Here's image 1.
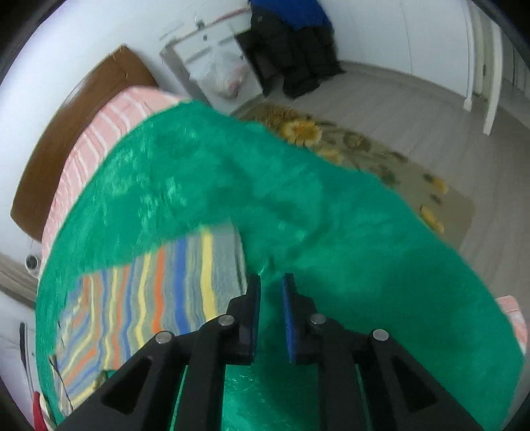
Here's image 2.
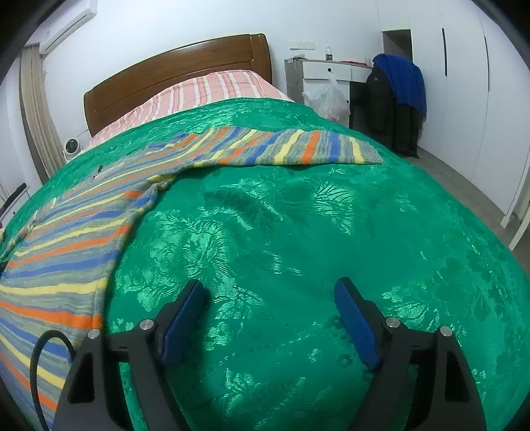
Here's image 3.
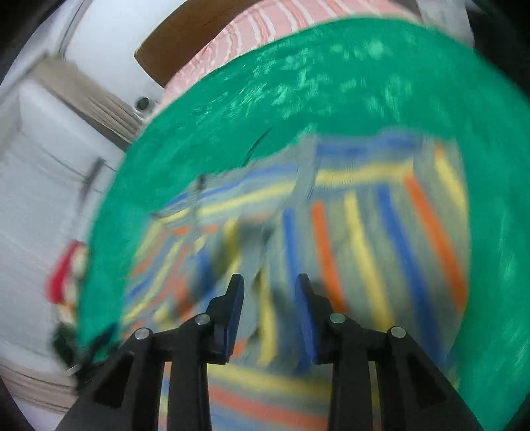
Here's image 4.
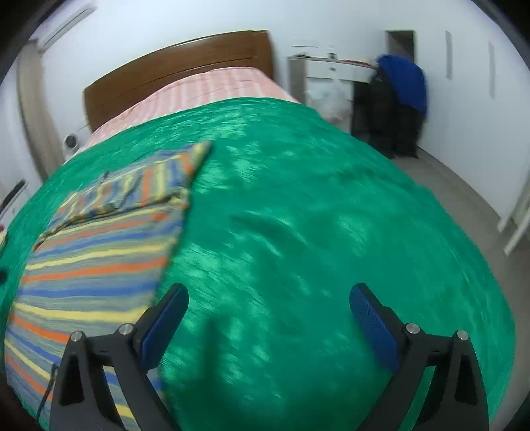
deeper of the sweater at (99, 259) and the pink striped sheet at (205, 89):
pink striped sheet
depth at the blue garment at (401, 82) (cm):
110.7
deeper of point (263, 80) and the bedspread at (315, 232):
point (263, 80)
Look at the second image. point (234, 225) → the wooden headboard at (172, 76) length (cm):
181.4
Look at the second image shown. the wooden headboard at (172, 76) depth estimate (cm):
121.9
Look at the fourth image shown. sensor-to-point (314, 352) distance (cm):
10.6
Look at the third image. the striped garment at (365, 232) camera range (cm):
12.7
